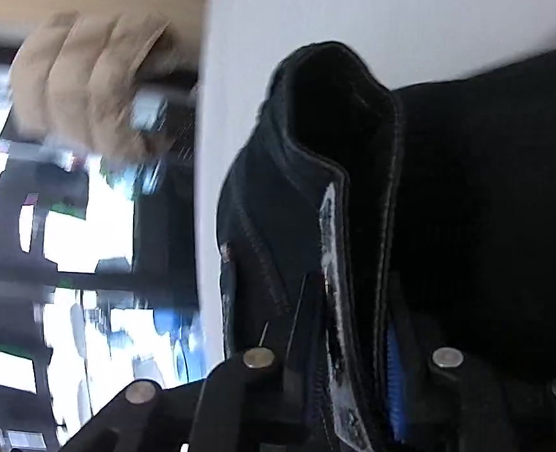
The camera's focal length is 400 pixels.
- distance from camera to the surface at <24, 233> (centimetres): 233.9
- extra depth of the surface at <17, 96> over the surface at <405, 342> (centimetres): 103.4
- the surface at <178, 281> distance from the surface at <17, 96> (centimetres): 94.2
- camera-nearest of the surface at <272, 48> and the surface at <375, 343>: surface at <375, 343>
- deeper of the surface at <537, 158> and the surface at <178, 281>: surface at <178, 281>
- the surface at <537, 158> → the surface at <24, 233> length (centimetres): 291.1
